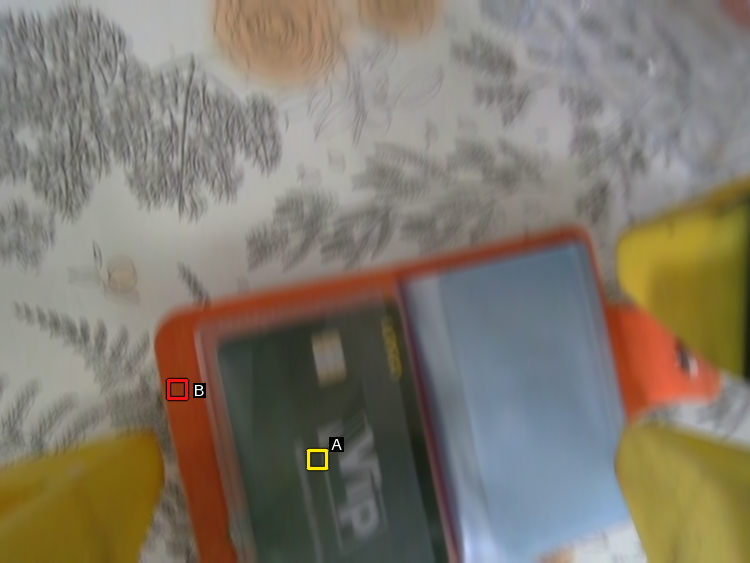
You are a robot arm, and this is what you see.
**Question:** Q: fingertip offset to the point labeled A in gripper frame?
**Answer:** 0.7 inches left / 0.7 inches down / 0.5 inches forward

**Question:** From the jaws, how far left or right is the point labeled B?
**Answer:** 2.1 inches left

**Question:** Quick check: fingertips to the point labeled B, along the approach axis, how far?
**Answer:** 0.8 inches

